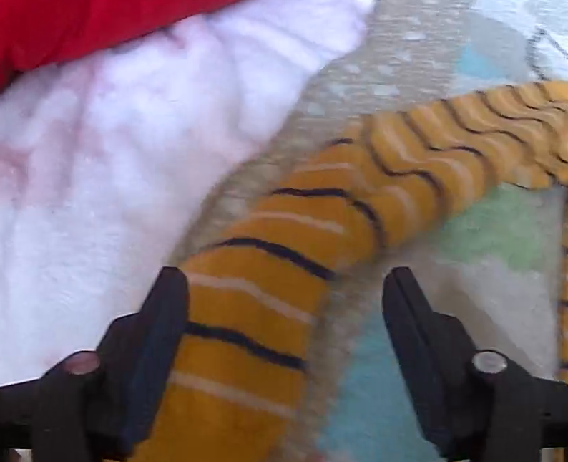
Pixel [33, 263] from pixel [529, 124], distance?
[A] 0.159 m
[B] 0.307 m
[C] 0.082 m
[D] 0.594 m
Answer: [B]
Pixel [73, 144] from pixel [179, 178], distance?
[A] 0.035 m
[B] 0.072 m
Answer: [B]
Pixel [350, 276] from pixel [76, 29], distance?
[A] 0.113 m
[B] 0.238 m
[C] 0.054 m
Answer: [B]
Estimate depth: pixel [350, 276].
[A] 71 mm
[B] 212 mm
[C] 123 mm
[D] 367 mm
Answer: [B]
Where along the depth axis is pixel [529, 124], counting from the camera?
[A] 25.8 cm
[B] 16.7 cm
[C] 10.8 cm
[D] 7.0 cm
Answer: [A]
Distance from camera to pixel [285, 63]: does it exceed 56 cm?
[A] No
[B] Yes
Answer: [A]
